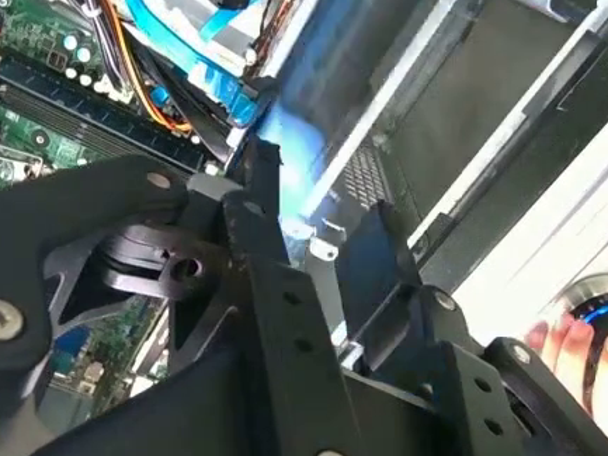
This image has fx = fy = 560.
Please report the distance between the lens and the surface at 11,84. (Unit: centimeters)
About 31.2 centimeters.

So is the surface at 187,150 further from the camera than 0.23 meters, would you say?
Yep.

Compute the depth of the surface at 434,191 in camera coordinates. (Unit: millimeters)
About 274 millimeters.

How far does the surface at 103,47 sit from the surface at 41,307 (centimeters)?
About 23.9 centimeters.

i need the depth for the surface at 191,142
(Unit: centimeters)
About 34.9 centimeters.

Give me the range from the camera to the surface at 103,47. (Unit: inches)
About 10.8 inches.

